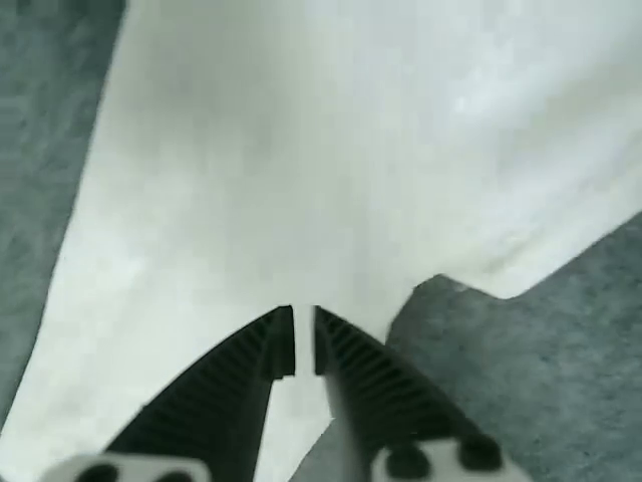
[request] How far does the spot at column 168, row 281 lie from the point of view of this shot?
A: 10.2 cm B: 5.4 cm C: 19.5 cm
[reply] C
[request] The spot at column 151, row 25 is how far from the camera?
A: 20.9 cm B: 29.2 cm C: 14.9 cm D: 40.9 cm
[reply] C
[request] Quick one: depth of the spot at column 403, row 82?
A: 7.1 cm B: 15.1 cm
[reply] B
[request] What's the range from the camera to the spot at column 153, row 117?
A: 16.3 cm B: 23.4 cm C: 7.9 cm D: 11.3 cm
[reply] A
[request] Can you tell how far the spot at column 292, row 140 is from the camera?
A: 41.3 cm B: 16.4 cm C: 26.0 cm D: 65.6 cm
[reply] B
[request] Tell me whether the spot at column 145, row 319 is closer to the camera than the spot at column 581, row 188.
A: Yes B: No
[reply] B
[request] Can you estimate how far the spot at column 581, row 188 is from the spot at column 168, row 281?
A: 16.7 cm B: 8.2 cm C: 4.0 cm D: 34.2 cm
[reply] A
